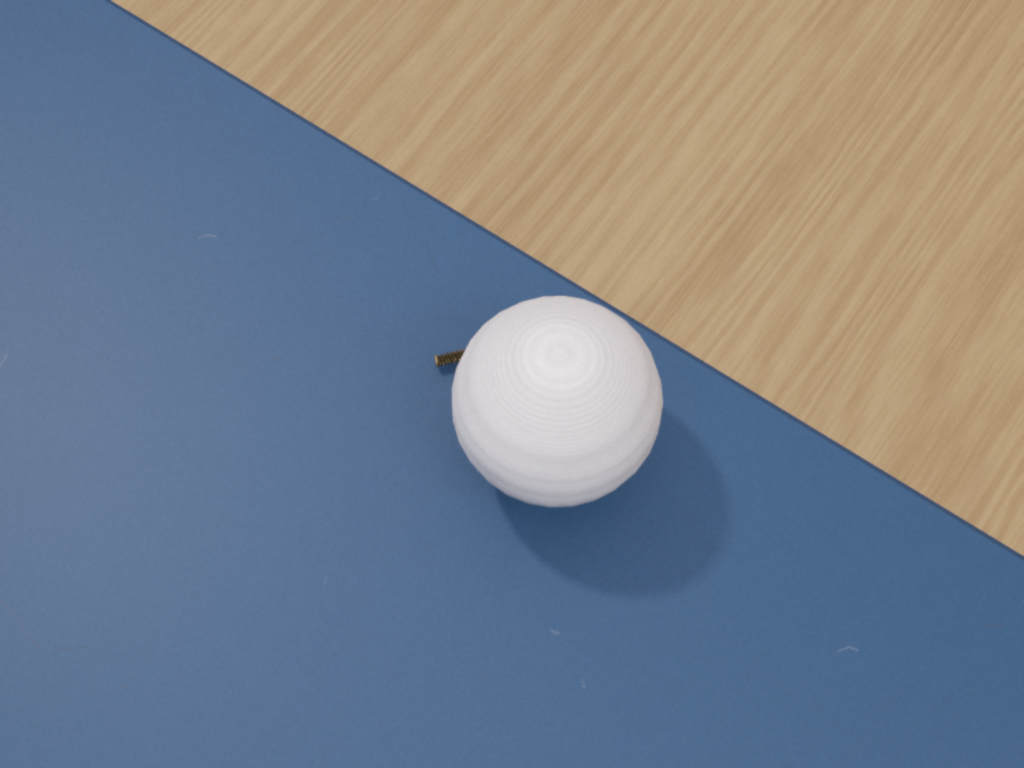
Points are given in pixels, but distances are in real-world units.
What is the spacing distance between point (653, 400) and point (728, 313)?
1004 millimetres

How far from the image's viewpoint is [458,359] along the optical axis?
1.163 ft

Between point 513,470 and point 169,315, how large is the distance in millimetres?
98

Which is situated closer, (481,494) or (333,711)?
(333,711)

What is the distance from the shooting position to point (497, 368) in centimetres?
31.1

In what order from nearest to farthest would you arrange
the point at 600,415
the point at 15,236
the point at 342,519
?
the point at 600,415
the point at 342,519
the point at 15,236

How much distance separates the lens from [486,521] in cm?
34.0

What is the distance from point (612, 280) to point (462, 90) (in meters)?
0.231

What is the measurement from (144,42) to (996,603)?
242 millimetres

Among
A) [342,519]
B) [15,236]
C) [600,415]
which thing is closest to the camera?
[600,415]

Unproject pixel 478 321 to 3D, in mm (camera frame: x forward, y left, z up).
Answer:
(361, 8, 14)

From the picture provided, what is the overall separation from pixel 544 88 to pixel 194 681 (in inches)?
44.61

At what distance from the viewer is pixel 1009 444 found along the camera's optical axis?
1258mm

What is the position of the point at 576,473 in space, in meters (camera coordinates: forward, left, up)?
(0.312, -0.013, -0.018)

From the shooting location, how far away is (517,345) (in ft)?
1.022

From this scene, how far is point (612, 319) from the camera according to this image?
31.9 centimetres

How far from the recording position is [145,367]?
356 mm

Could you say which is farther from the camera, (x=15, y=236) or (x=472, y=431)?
(x=15, y=236)

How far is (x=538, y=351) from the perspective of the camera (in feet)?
1.015

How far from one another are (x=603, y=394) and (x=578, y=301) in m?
0.024

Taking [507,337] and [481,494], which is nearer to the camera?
[507,337]

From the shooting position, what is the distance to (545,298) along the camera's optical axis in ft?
1.061

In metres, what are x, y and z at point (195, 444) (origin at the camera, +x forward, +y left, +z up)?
(0.348, 0.069, -0.013)
